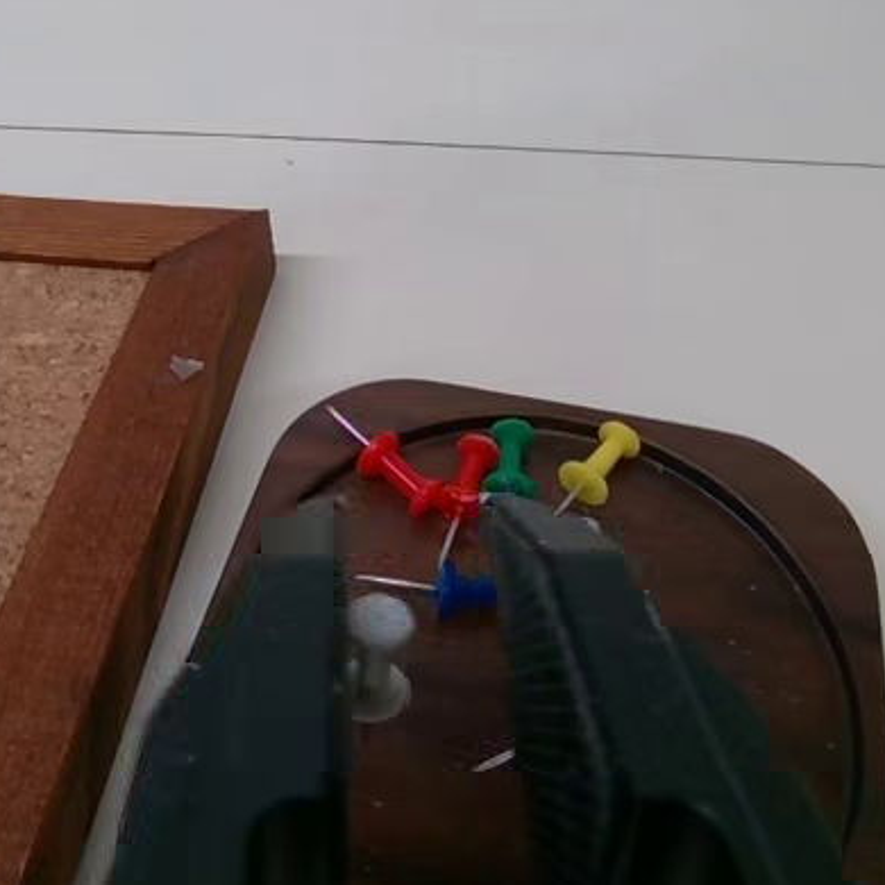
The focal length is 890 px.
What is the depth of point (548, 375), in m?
0.17
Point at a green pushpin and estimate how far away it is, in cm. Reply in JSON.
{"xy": [511, 434], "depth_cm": 14.9}
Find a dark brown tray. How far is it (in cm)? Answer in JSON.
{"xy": [749, 557], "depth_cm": 13.3}
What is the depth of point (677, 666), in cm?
6.7
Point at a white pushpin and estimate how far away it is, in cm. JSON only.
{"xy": [382, 620], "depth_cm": 11.6}
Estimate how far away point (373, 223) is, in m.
0.20
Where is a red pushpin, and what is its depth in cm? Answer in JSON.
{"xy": [382, 461], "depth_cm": 14.6}
